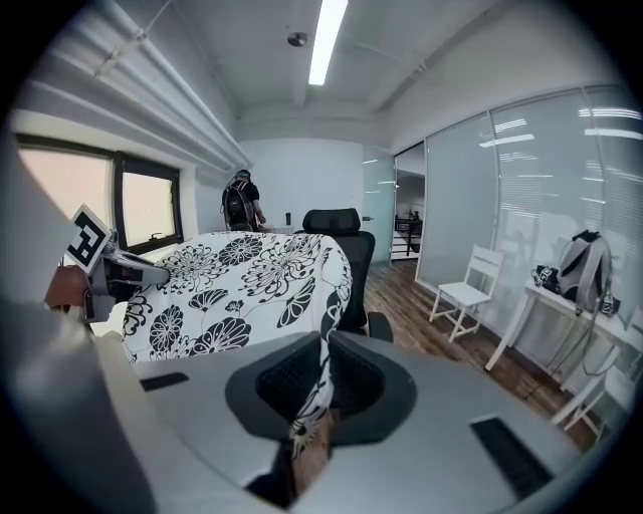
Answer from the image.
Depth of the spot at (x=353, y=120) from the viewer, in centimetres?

214.5 centimetres

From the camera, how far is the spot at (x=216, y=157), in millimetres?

1531 millimetres

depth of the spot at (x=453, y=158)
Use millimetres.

1274 millimetres

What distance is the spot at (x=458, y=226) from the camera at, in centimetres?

140.8 centimetres

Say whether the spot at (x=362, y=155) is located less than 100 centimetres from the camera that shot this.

No

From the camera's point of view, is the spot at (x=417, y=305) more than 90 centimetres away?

Yes

